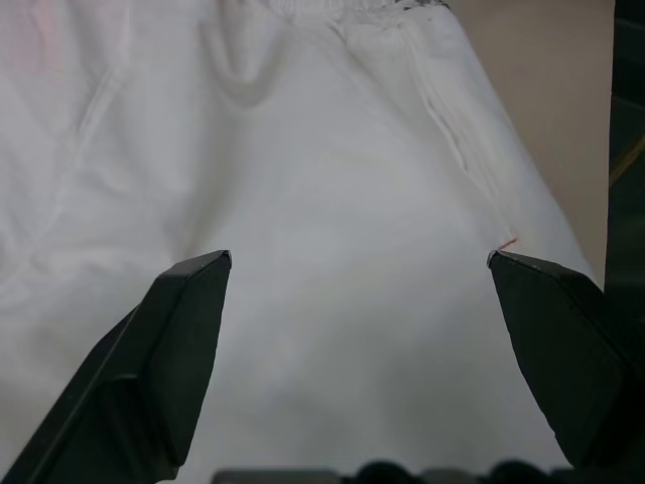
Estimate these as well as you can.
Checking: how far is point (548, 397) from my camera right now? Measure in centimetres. 7.7 cm
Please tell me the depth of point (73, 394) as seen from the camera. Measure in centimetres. 5.7 cm
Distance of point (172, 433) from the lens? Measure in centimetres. 6.6 cm
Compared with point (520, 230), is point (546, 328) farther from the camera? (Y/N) N
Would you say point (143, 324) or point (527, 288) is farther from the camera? Point (527, 288)
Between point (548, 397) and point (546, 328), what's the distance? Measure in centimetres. 1.4 cm
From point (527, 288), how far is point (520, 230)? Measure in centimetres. 8.4 cm
